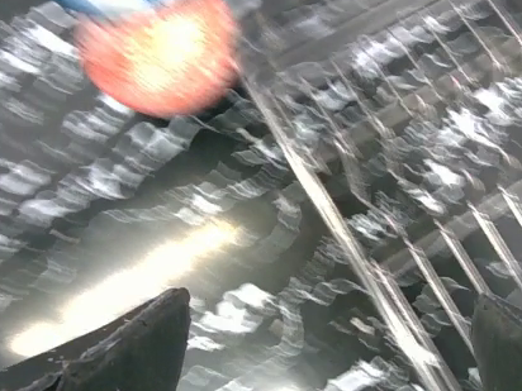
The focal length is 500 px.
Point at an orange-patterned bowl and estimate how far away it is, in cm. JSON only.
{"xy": [162, 62], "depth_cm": 37.0}
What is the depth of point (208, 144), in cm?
43.3
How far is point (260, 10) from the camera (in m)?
0.46
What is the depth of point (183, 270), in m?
0.41
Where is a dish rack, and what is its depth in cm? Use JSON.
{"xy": [511, 95], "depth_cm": 44.4}
